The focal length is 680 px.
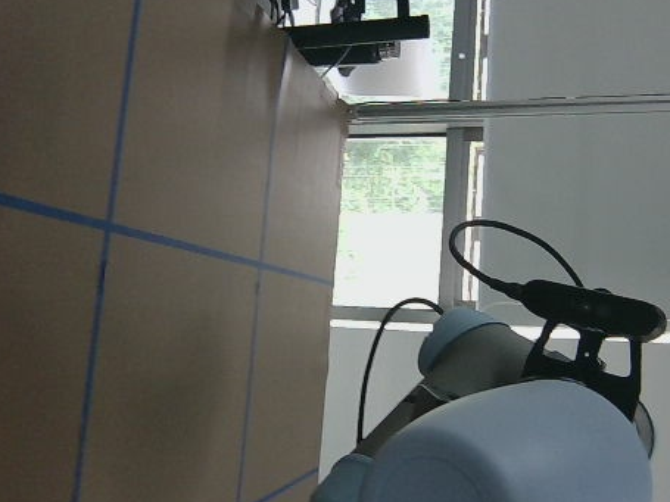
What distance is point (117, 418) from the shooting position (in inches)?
30.76

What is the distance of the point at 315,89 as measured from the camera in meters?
1.350

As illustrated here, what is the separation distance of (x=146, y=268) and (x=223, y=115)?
0.908ft

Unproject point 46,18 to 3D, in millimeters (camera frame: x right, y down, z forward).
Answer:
(-267, -216, 657)

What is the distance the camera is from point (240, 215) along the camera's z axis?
1061 mm

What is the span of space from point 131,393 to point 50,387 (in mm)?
137

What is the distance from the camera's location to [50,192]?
67.1 centimetres

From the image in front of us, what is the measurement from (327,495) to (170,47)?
1.943 ft

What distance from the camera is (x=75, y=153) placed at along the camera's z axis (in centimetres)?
70.3

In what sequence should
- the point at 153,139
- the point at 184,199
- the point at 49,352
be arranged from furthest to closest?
1. the point at 184,199
2. the point at 153,139
3. the point at 49,352

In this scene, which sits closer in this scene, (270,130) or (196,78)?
(196,78)

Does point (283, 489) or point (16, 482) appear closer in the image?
point (16, 482)

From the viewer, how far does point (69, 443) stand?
2.323 ft

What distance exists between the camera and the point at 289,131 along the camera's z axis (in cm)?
122.6

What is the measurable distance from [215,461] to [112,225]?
1.387 feet

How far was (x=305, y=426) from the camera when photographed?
1.365m

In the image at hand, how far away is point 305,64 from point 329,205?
307 millimetres

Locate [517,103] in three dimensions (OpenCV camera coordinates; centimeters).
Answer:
(38.6, -31.2, 142.4)

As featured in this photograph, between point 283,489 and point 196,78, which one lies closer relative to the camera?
point 196,78

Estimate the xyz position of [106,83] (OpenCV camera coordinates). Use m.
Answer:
(-0.240, -0.177, 0.743)

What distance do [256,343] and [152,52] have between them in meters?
0.503

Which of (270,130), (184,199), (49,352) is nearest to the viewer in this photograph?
(49,352)

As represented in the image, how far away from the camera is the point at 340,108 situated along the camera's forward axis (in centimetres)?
150.8
